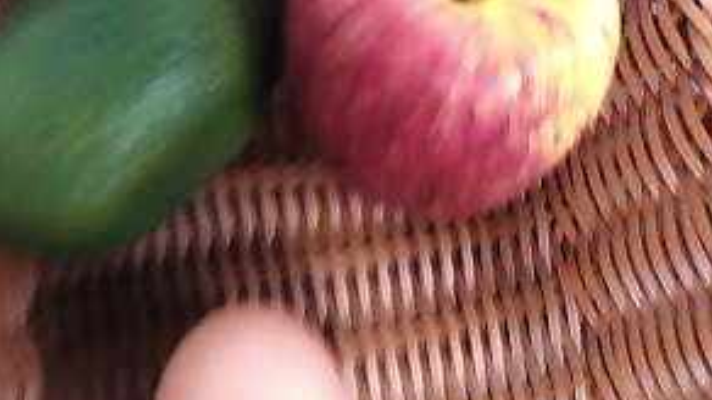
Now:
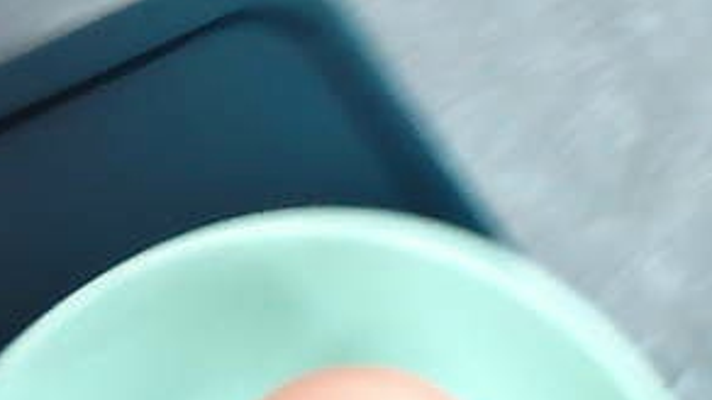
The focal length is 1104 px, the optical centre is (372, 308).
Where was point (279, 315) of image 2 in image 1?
out of view
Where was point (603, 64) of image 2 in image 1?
out of view
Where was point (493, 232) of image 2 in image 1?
out of view
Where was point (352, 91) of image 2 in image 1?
out of view
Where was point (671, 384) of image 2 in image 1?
out of view
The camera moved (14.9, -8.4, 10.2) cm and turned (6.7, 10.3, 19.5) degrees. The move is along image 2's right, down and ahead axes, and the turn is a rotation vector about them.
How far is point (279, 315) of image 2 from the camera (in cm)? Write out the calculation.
In image 1: out of view, so can't triangulate
Depth ≈ 20.7 cm
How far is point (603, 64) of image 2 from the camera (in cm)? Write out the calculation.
In image 1: out of view, so can't triangulate
Depth ≈ 29.1 cm
